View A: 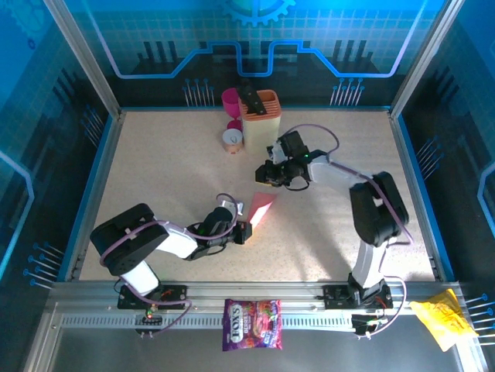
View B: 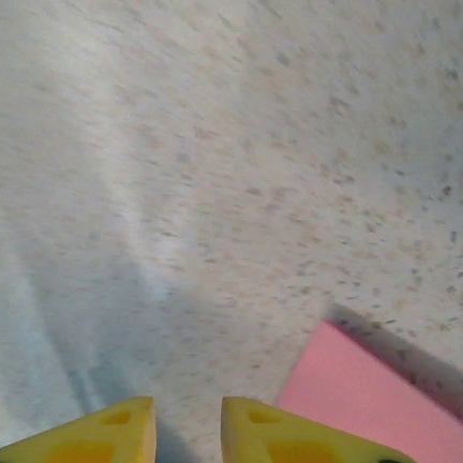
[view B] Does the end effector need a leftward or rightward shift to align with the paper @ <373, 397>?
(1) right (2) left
1
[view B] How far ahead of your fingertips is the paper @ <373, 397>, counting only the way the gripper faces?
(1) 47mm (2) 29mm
1
